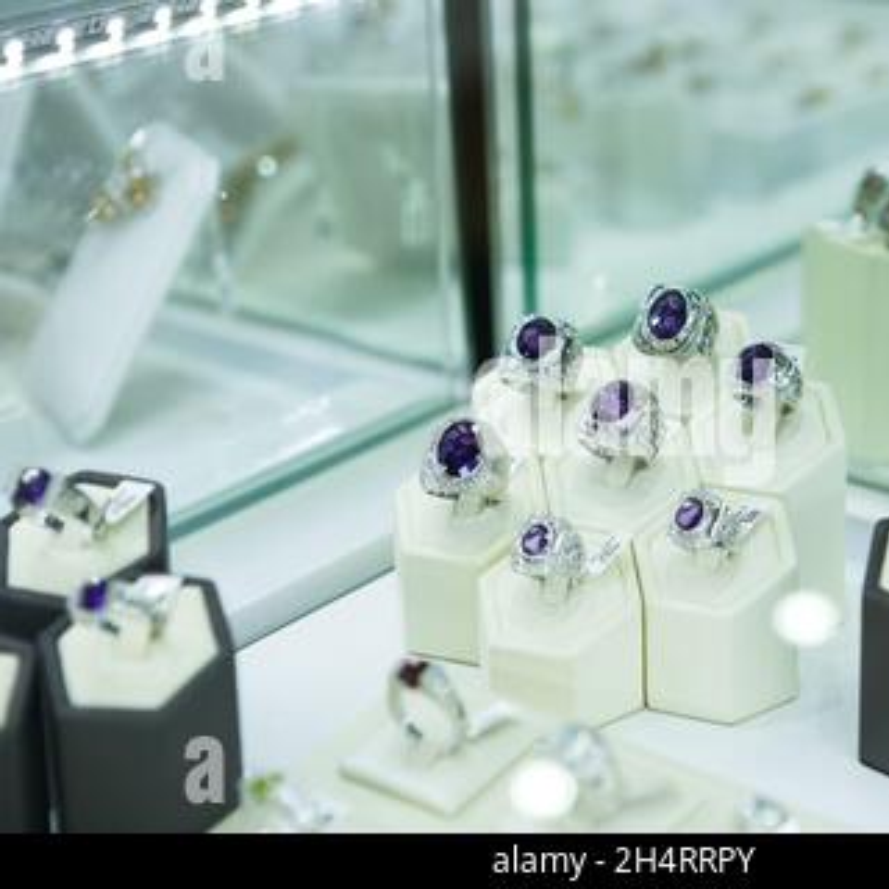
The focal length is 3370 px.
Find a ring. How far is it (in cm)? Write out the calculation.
Location: (129, 607)
Edge pixels: (68, 609), (176, 604)
Apparent size = √((176 - 68)² + (609 - 604)²) = 108 px
Real size ≈ 2.2 cm
Distance = focal length × real size / apparent size = 3370 × 2.2 / 108 = 68.6 cm
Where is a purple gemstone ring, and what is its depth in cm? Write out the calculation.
Location: (559, 557)
Edge pixels: (512, 548), (609, 565)
Apparent size = √((609 - 512)² + (565 - 548)²) = 98 px
Real size ≈ 2.1 cm
Distance = focal length × real size / apparent size = 3370 × 2.1 / 98 = 72.2 cm
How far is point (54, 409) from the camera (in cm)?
85.6
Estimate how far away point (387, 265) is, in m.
0.938
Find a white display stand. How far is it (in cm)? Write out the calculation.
Location: (118, 290)
Edge pixels: (54, 418), (193, 143)
Apparent size = √((193 - 54)² + (418 - 143)²) = 308 px
Real size ≈ 7.9 cm
Distance = focal length × real size / apparent size = 3370 × 7.9 / 308 = 86.4 cm
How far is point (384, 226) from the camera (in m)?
0.936
